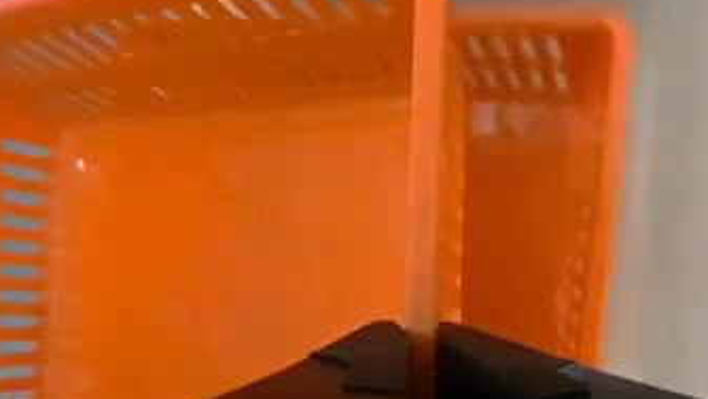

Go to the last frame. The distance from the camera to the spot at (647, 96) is 13.9 inches.
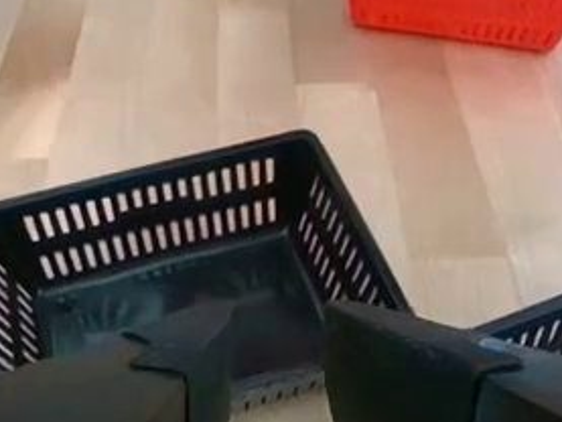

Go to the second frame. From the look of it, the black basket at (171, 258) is 12.3 inches from the camera.
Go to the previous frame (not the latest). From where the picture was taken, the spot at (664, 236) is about 13.7 inches away.
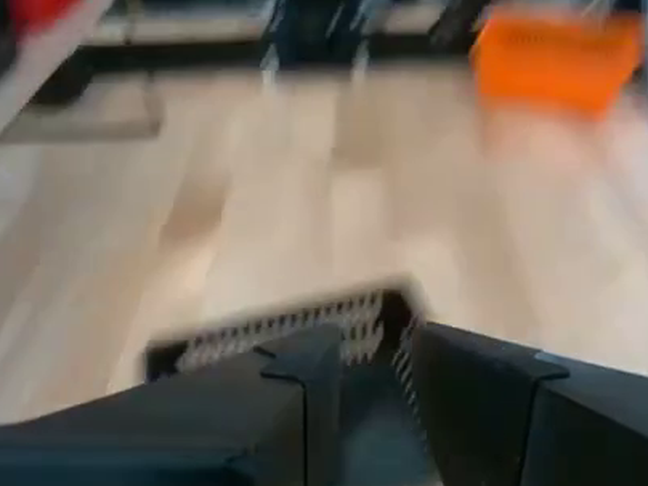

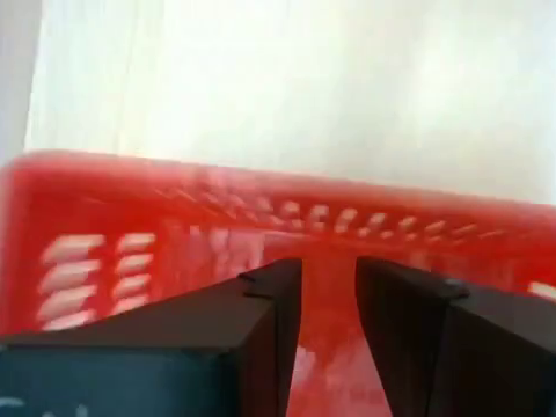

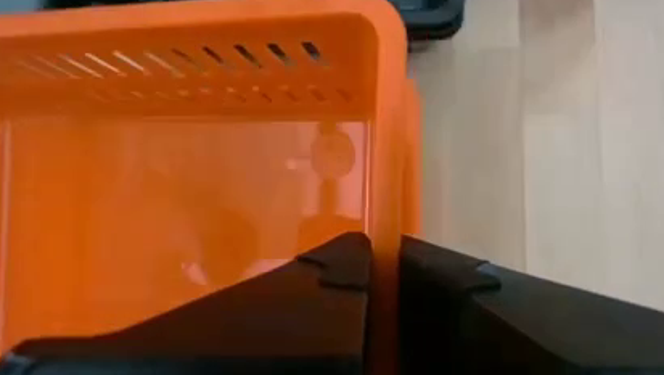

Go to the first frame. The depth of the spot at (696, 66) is 13.6 inches.
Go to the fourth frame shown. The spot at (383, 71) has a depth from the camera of 5.2 inches.
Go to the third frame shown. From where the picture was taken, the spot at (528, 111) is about 21.5 inches away.
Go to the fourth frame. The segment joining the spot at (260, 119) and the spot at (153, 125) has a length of 1.6 inches.
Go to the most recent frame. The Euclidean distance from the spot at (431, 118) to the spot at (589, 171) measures 4.3 inches.
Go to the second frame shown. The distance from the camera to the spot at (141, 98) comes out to 15.6 inches.
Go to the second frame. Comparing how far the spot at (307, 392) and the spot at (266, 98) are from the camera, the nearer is the spot at (307, 392).
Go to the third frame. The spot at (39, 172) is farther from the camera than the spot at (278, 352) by 16.8 inches.
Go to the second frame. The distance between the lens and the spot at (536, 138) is 15.1 inches.
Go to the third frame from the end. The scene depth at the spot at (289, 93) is 23.5 inches.
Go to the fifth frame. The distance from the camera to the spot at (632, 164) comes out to 13.1 inches.
